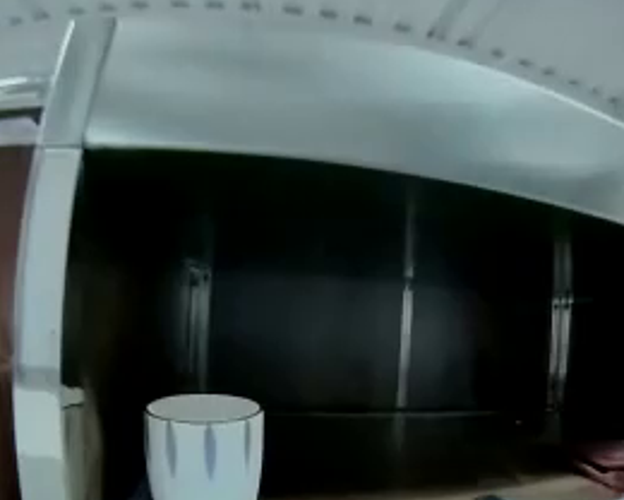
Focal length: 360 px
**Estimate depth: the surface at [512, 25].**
Around 86.2 in.

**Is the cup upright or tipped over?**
upright

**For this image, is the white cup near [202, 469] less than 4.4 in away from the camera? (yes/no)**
No.

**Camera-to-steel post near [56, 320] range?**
Around 6.0 in.

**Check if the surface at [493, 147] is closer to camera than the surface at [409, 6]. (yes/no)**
Yes.

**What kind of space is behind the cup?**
a dark recess with a metal frame

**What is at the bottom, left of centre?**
a white cup with bluish-grey marks

